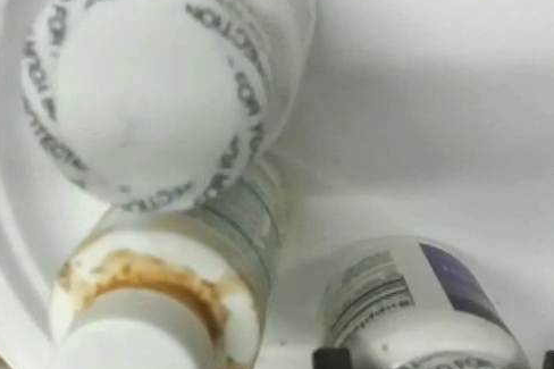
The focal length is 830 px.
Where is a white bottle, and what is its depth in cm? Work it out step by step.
Position in the image: (162, 287)
Edge pixels: (59, 276), (264, 319)
Size in the image = sqrt((264 - 59)^2 + (319 - 276)^2) = 209 px
Actual size ≈ 4.0 cm
Depth = focal length * actual size / size in the image = 830 * 4.0 / 209 = 15.9 cm
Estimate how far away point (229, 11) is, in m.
0.129
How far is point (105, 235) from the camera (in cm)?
16.0
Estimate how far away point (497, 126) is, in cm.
21.4
